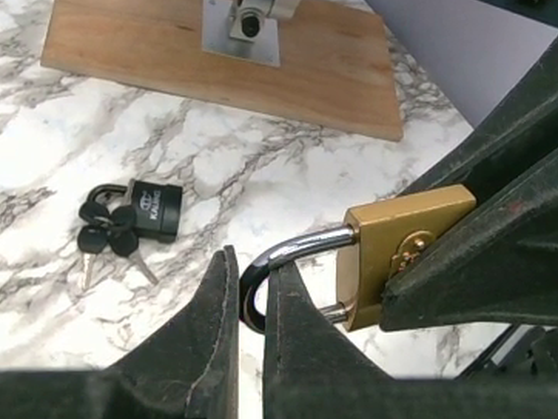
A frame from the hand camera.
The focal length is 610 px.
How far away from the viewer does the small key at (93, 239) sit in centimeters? 56
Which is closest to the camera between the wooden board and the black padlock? black padlock
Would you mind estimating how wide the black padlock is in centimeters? 4
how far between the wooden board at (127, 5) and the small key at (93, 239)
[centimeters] 31
